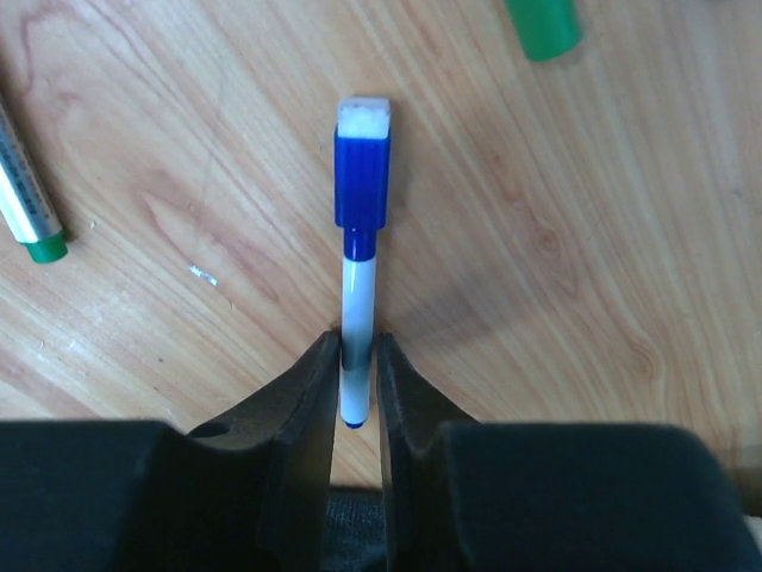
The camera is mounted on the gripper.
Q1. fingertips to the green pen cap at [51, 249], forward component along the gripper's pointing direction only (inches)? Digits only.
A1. 0.2

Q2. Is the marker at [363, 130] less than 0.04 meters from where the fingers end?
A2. Nope.

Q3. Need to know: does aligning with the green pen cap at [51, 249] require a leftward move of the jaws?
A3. Yep.

